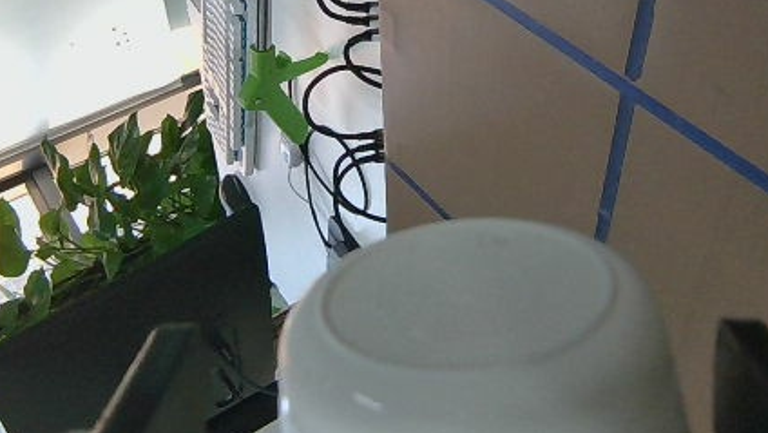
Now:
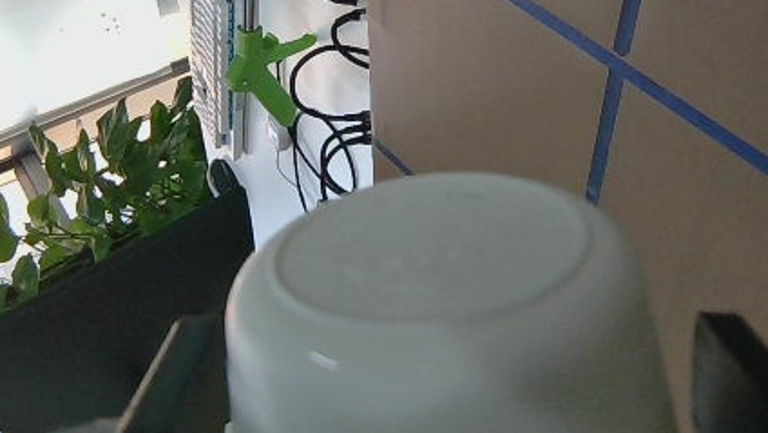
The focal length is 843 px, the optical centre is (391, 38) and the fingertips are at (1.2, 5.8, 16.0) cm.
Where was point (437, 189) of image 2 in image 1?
[467, 234]
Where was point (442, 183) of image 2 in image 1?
[471, 229]
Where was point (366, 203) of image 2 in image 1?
[401, 248]
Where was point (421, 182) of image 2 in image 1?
[451, 227]
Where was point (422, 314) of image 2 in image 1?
[460, 361]
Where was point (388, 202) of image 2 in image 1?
[421, 247]
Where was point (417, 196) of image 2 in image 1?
[448, 241]
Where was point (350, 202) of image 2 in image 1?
[387, 246]
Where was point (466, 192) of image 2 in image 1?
[494, 238]
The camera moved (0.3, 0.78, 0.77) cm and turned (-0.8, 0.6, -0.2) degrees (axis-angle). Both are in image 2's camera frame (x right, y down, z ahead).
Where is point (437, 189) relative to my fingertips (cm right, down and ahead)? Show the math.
In image 1: (467, 234)
Lens distortion: small
Corrected for the turn = (467, 234) rotated by (0.8, -0.6, 0.2) degrees = (457, 222)
Disparity in y = 222 - 189 = 33 px
Pixels from centre = 222 - 38 = 184 px
Depth = (focal length * move down - pixels from centre * move ahead) / disparity = (843 * 0.78 - 184 * 0.77) / 33 = (657.54 - 141.68) / 33 = 515.86 / 33 = 15.6 cm
Right of the camera = (x - centre x) * depth / focal length = (437 - 391) * 15.6 / 843 = 0.9 cm
Down from the camera = (y - centre y) * depth / focal length = (189 - 38) * 15.6 / 843 = 2.8 cm
Offset = (right, down, depth) - fingertips = (0.9, 2.8, 15.6) - (1.2, 5.8, 16.0) = (-0.3, -3.0, -0.4) cm
Between the fingers? no
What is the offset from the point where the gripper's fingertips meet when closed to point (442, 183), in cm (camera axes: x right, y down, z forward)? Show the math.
In image 1: (471, 229)
Lens distortion: small
Corrected for the turn = (471, 229) rotated by (0.8, -0.6, 0.2) degrees = (461, 217)
Disparity in y = 217 - 183 = 34 px
Pixels from centre = 217 - 38 = 179 px
Depth = (focal length * move down - pixels from centre * move ahead) / disparity = (843 * 0.78 - 179 * 0.77) / 34 = (657.54 - 137.83) / 34 = 519.71 / 34 = 15.3 cm
Right of the camera = (x - centre x) * depth / focal length = (442 - 391) * 15.3 / 843 = 0.9 cm
Down from the camera = (y - centre y) * depth / focal length = (183 - 38) * 15.3 / 843 = 2.6 cm
Offset = (right, down, depth) - fingertips = (0.9, 2.6, 15.3) - (1.2, 5.8, 16.0) = (-0.3, -3.2, -0.7) cm
Between the fingers? no
